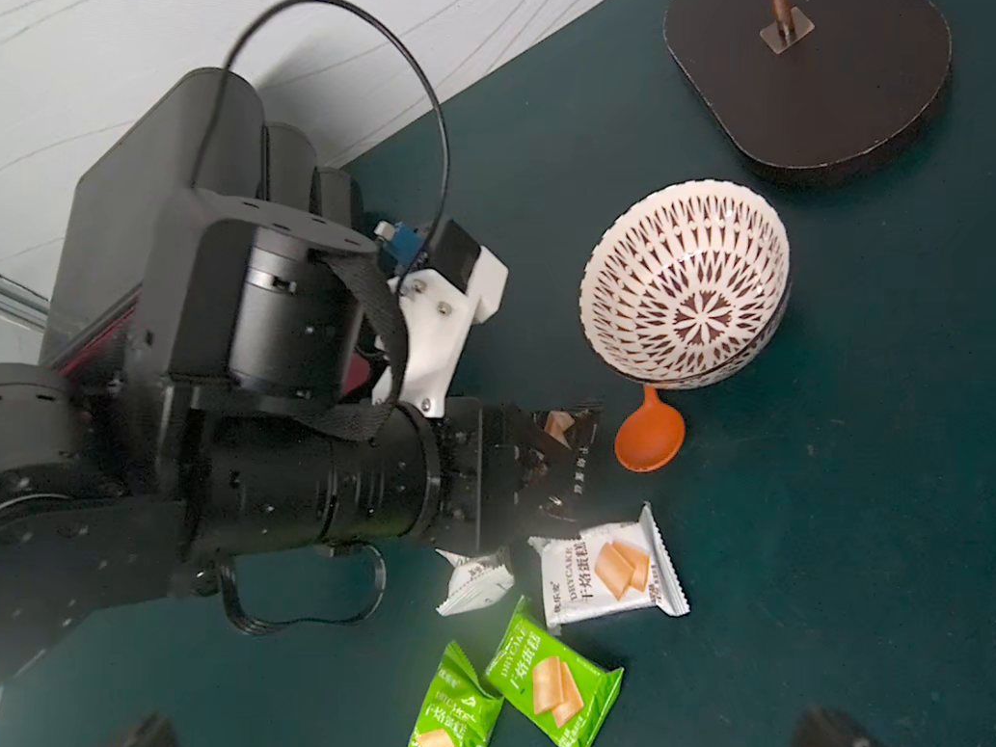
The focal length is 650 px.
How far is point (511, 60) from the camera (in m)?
0.591
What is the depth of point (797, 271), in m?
0.377
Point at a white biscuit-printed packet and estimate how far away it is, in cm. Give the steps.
Position in the image: (609, 570)
Opposite edges: (544, 595), (669, 558)
Span in the image = √((669 - 544)² + (595 - 558)²) = 130 px
Physical span ≈ 7.4 cm
Distance = focal length · physical span / span in the image = 650 · 7.4 / 130 = 37.0 cm
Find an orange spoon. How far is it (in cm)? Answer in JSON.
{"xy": [648, 441], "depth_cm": 38.0}
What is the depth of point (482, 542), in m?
0.296
